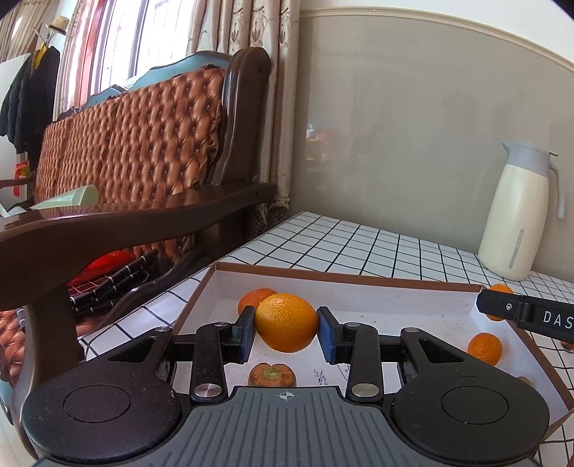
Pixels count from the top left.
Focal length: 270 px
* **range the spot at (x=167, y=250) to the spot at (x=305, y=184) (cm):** 37.1
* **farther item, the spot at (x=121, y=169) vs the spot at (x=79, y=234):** spot at (x=121, y=169)
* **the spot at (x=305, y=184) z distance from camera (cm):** 67.1
